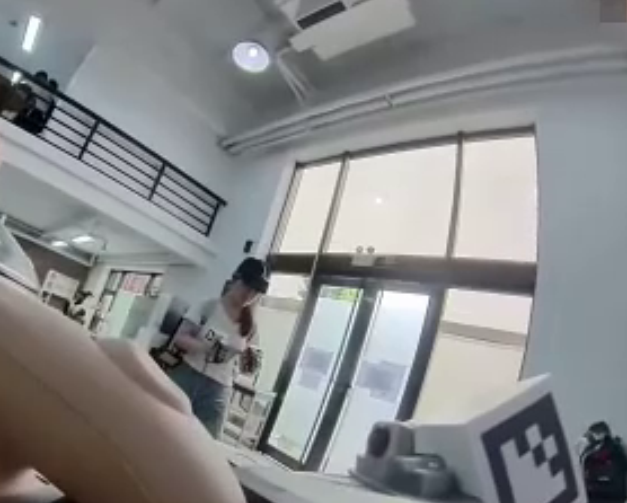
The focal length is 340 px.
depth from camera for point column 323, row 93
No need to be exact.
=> 569 cm
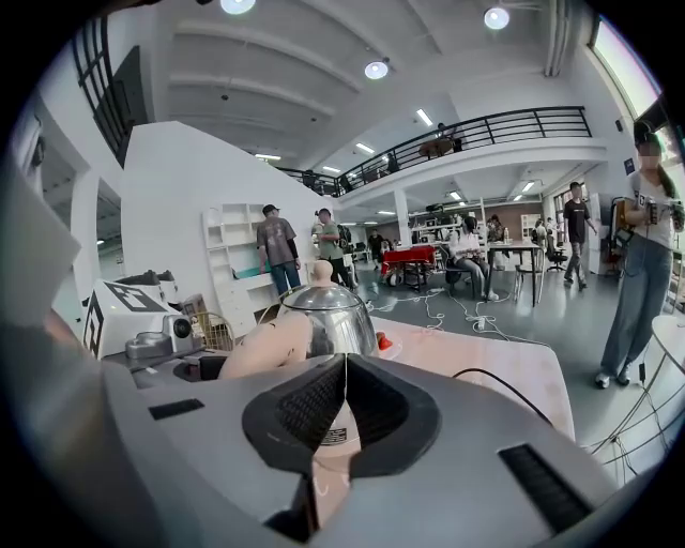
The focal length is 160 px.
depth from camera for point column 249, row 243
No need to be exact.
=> 235 cm
